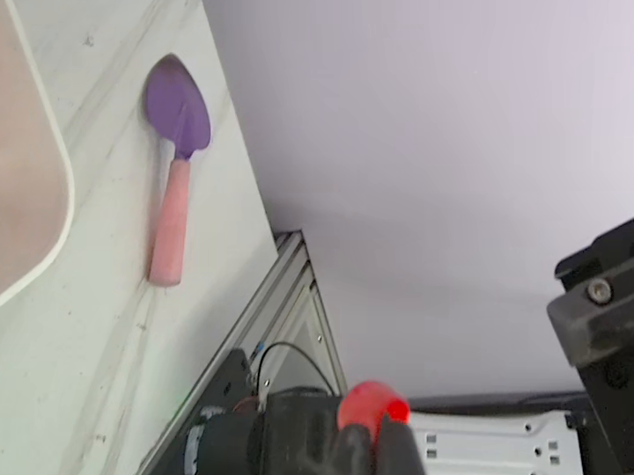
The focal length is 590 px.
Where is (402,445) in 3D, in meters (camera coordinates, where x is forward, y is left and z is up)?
(0.093, -0.013, -0.028)

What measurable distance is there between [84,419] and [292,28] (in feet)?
1.46

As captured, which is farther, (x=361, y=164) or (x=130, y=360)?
(x=361, y=164)

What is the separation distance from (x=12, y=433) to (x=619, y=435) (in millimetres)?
363

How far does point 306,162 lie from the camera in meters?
0.79

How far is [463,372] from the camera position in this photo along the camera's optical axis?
868 mm

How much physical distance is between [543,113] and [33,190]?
1.724ft

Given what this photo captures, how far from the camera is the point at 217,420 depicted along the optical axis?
1.857 feet

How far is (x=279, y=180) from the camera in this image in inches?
31.94

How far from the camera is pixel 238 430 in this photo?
54.1cm

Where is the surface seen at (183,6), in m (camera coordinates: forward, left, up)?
(0.616, 0.140, 0.230)

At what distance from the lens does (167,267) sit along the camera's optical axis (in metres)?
0.54

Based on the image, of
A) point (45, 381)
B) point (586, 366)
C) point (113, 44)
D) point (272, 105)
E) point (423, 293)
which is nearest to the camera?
point (586, 366)

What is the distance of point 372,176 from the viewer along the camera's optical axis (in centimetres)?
76.6

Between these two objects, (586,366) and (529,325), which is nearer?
(586,366)

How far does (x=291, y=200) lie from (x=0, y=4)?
50.8 cm

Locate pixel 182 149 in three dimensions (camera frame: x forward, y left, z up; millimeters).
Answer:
(559, 121, 79)

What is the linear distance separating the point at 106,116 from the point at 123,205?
0.231 feet

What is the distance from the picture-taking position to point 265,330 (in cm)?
72.4

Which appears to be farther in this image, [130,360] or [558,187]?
[558,187]

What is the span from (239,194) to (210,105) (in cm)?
10.2

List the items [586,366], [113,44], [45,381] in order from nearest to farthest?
[586,366], [45,381], [113,44]

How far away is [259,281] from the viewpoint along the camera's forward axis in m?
0.72
